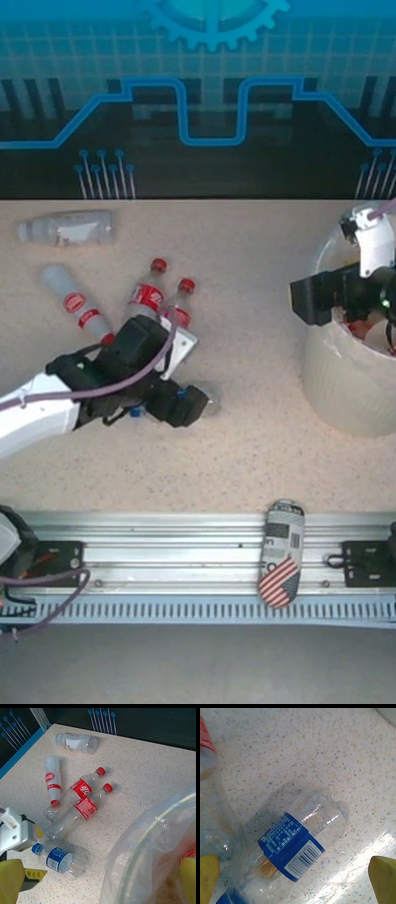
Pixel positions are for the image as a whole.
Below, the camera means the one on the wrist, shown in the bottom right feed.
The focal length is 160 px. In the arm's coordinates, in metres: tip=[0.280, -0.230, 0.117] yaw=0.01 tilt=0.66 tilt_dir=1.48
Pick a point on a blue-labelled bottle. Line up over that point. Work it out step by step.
Blue-labelled bottle: pixel (293, 845)
Spot straight below the gripper: (289, 855)
Gap right in the picture: about 0.003 m
Gap up in the picture: about 0.008 m
Picture right, in the arm's axes = (cos(yaw), sin(yaw)) = (cos(0.01), sin(0.01)) = (1.000, 0.010)
Picture up, in the arm's axes = (-sin(yaw), cos(yaw)) = (-0.010, 1.000)
Move = gap right * picture right + gap up * picture up = 0.003 * (1.000, 0.010) + 0.008 * (-0.010, 1.000) = (0.003, 0.008) m
Target = tip + move = (0.280, -0.230) + (0.003, 0.008) = (0.283, -0.222) m
Length of the move = sqrt(0.003^2 + 0.008^2) = 0.009 m
Lined up before the move (within 0.02 m)? 0.009 < 0.02, so yes
